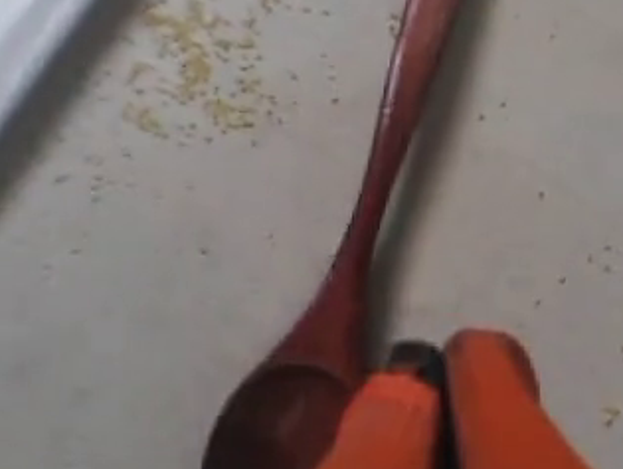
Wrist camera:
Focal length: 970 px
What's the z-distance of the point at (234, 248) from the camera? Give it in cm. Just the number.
26.1

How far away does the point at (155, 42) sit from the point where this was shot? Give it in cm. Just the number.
26.8

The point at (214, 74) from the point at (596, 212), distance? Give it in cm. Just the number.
10.7

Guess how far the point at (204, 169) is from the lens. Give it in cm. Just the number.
26.3

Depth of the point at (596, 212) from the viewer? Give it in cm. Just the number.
23.9

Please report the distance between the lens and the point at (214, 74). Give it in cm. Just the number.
26.4

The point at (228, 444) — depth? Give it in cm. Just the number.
25.1

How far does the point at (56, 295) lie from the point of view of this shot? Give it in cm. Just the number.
27.2

